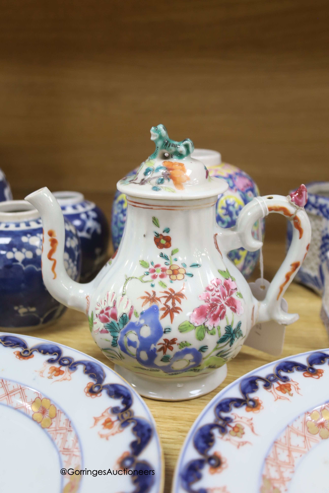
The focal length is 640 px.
(1) For the famille rose teapot, is its width over 89 mm? Write 1 for yes and 0 for no.
Solution: 1
(2) The teapot lid length (mm)?
Solution: 66
(3) Roughly how long would you say the paper auction tag is (mm)?
Solution: 56
(4) Would you say the paper auction tag or the famille rose teapot is farther from the camera?
Solution: paper auction tag
